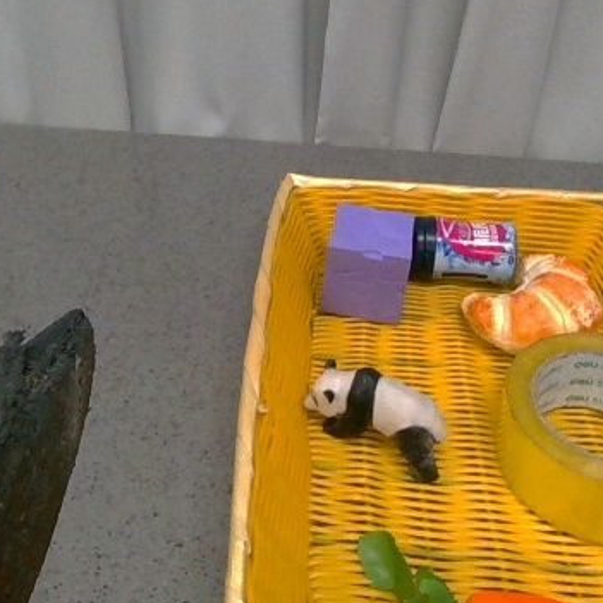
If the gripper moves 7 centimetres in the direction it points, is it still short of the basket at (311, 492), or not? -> yes
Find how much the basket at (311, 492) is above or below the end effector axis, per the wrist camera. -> 26 centimetres down
